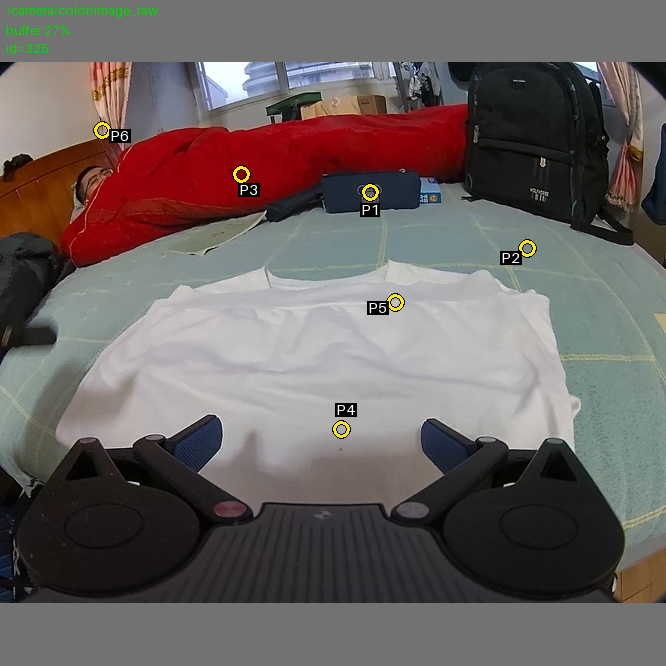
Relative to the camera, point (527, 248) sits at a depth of 356 millimeters.
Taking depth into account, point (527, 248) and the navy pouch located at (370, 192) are 326 millimeters apart.
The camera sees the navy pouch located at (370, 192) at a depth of 556 millimeters.
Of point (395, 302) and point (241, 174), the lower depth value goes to point (395, 302).
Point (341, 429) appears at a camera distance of 185 millimeters.
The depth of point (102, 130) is 1080 millimeters.
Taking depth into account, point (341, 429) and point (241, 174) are 749 millimeters apart.
